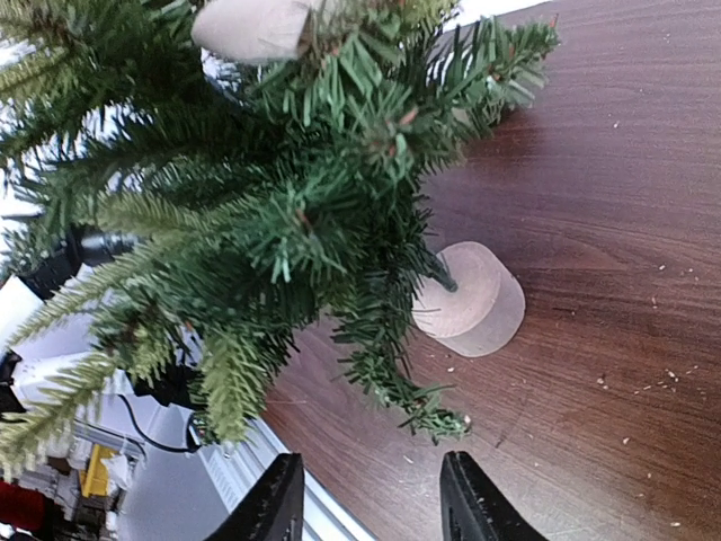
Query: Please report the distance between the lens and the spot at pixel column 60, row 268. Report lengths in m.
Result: about 0.33 meters
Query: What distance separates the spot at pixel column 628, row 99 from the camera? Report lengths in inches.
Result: about 11 inches
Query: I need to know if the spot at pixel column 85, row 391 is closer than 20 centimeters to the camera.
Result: yes
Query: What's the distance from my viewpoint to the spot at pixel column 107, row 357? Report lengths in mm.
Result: about 96 millimeters
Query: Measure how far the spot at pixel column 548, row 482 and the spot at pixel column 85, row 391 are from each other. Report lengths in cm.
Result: about 25 centimeters
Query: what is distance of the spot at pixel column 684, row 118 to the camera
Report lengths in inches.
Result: about 9 inches
